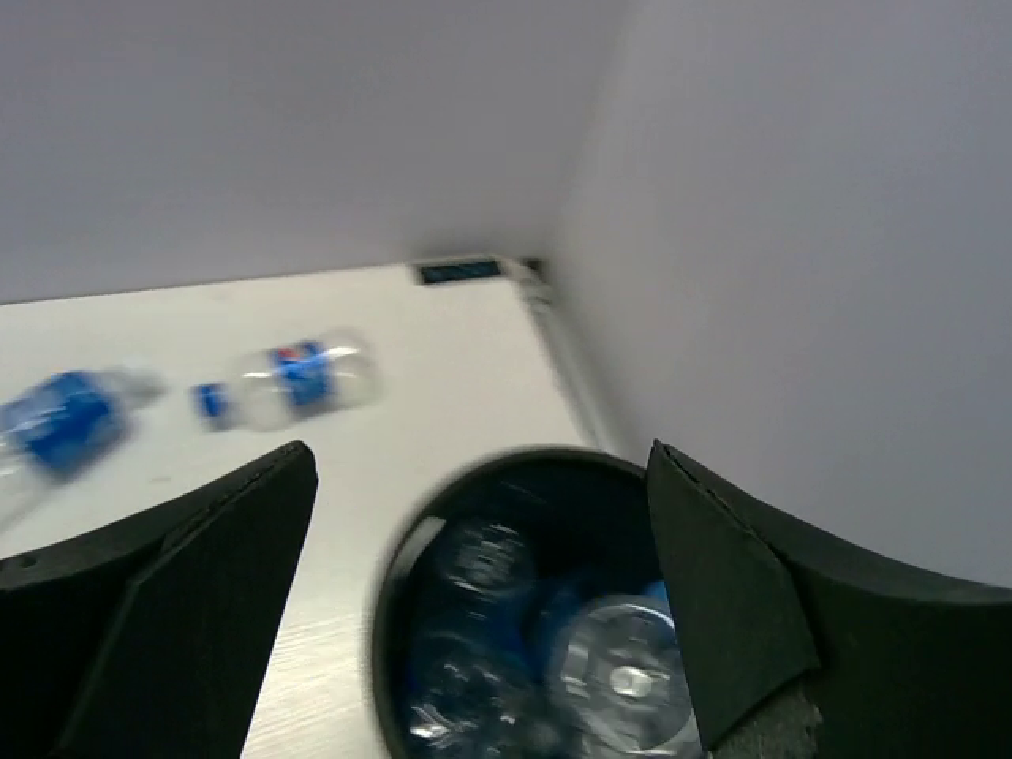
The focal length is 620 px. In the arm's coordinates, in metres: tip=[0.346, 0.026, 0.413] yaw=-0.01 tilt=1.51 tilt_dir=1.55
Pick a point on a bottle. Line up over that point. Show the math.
Bottle: pixel (275, 386)
Spot straight below the gripper: (425, 648)
Error right in the picture ≈ -0.141 m
Error up in the picture ≈ 0.245 m
Picture right, in the arm's axes = (cos(yaw), sin(yaw)) = (cos(-0.01), sin(-0.01)) = (1.000, -0.010)
Picture up, in the arm's axes = (-sin(yaw), cos(yaw)) = (0.010, 1.000)
Move = error right · picture right + error up · picture up = -0.141 · (1.000, -0.010) + 0.245 · (0.010, 1.000) = (-0.139, 0.246) m
Goal = tip + move = (0.346, 0.026) + (-0.139, 0.246) = (0.207, 0.272) m
Length of the move = √((-0.139)² + 0.246²) = 0.283 m
Lined up before moving (within 0.02 m)? 0.283 ≥ 0.02, so no
